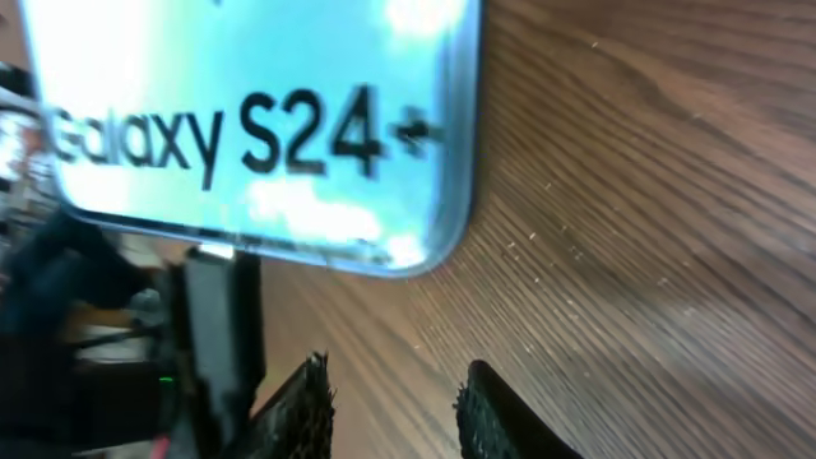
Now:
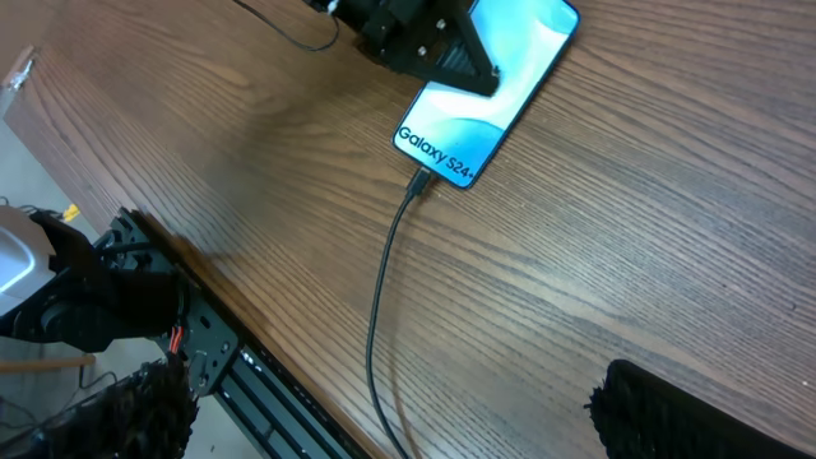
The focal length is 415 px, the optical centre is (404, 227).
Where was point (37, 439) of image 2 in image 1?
on the gripper
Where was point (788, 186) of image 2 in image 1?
out of view
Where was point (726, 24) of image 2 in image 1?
out of view
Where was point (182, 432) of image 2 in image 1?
on the gripper
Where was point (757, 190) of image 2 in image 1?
out of view
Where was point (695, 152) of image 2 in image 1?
out of view
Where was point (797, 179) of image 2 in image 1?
out of view
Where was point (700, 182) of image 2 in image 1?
out of view
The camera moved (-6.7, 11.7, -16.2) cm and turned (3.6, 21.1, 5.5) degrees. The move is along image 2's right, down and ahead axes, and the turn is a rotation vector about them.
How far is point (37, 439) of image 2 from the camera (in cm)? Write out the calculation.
Match in image 1: it moves with the camera, so can't triangulate
Depth: about 5.8 cm
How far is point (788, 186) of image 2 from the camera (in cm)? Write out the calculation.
Match in image 1: out of view, so can't triangulate
Depth: about 25.9 cm
